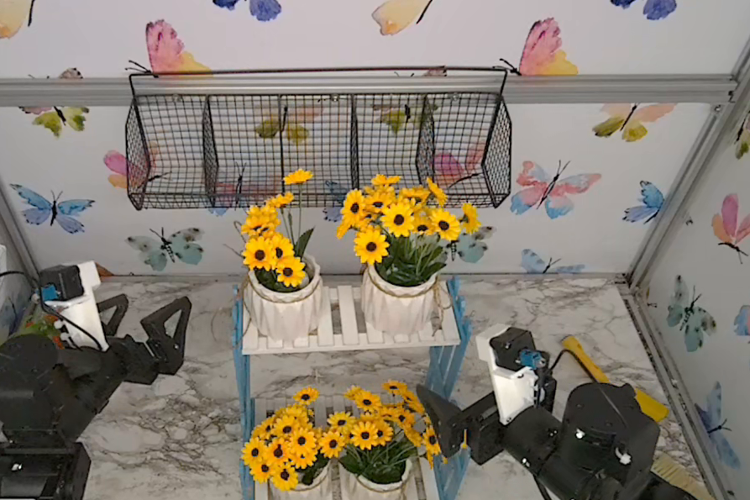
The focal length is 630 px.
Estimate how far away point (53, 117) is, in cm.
100.8
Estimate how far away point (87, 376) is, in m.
0.63
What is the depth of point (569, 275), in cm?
126.7
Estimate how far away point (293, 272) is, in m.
0.68
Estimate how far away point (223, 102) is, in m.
0.95
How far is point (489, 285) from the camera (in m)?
1.23
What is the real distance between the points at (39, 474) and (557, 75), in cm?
90.0
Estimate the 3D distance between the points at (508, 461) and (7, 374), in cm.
74.3
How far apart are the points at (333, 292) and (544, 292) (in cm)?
56.6
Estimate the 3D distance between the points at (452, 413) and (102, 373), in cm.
35.1
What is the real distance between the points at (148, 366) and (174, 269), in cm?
61.4
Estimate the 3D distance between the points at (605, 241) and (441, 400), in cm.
76.6
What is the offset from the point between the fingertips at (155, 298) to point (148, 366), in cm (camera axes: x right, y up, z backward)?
0.8, -7.6, 6.8
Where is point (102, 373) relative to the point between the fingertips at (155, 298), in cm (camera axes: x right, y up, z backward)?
-3.3, -8.2, 8.9
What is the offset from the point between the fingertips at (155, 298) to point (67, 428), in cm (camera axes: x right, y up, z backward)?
-5.5, -13.2, 12.5
